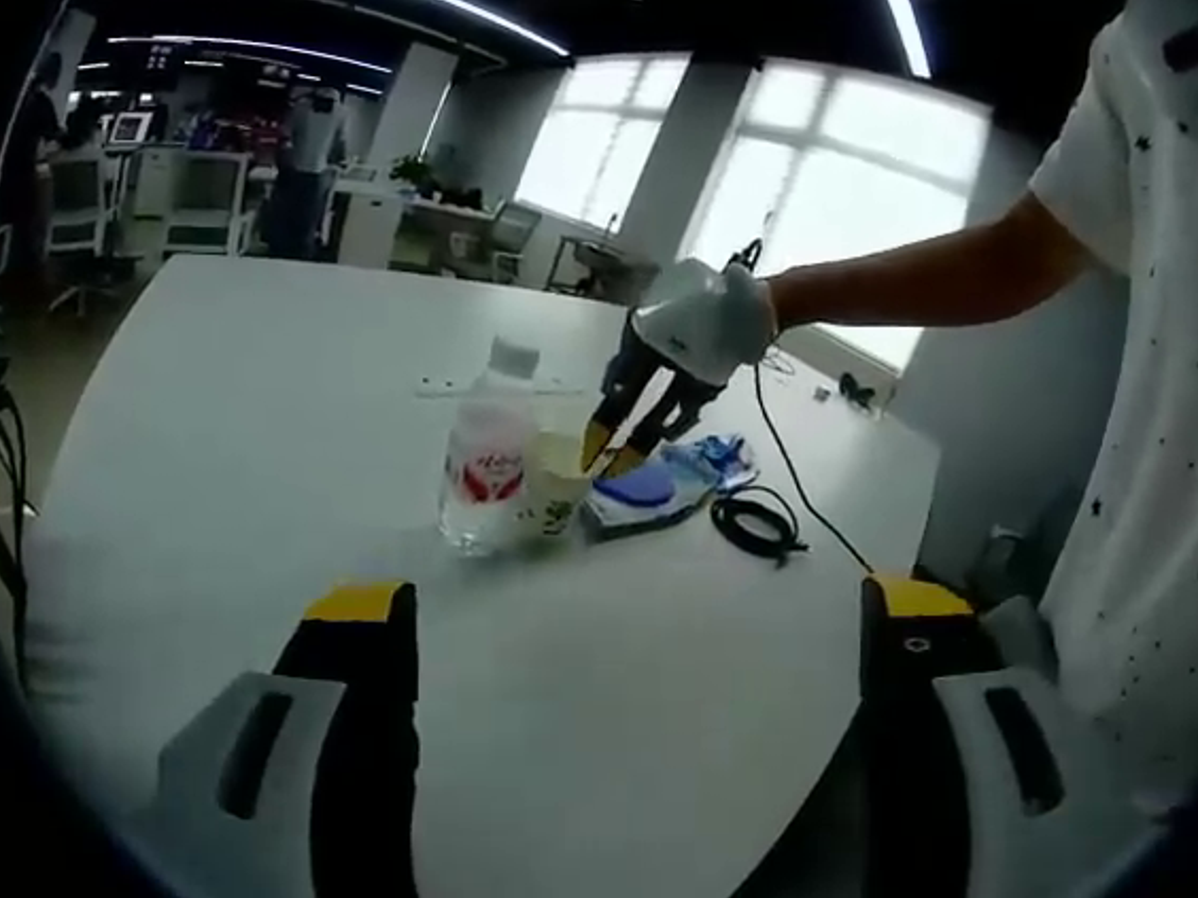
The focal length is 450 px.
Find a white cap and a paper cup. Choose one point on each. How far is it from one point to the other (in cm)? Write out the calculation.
White cap: at (510, 357), depth ≈ 27.6 cm
Paper cup: at (557, 485), depth ≈ 34.3 cm
Gap in the image plane ≈ 9.7 cm
Depth gap = 34.3 - 27.6 = 6.7 cm
Total distance = √(gap in the image plane² + depth gap²) = √(9.7² + 6.7²) = 11.8 cm
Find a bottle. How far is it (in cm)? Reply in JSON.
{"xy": [495, 425], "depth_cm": 28.4}
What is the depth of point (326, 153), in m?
1.89
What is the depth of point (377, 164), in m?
4.51
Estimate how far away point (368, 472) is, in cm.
35.3
